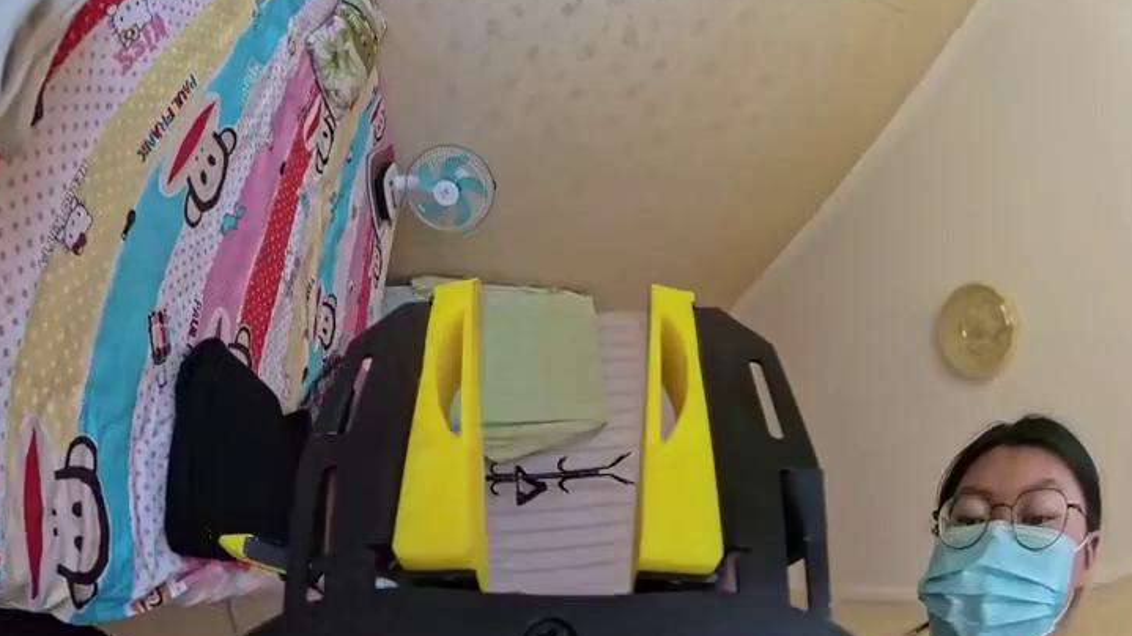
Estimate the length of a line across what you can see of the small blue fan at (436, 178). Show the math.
Real size: about 36.4 cm
Opposite edges: (432, 227), (439, 147)
Size in the image = sqrt((439 - 432)^2 + (227 - 147)^2) = 80 px
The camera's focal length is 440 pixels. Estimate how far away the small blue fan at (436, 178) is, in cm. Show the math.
Depth = focal length * real size / size in the image = 440 * 36.4 / 80 = 200.2 cm
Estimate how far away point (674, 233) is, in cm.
291.6
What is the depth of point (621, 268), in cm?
321.5
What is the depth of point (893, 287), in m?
2.160
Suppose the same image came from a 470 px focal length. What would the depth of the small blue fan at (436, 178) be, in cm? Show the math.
Depth = focal length * real size / size in the image = 470 * 36.4 / 80 = 213.8 cm
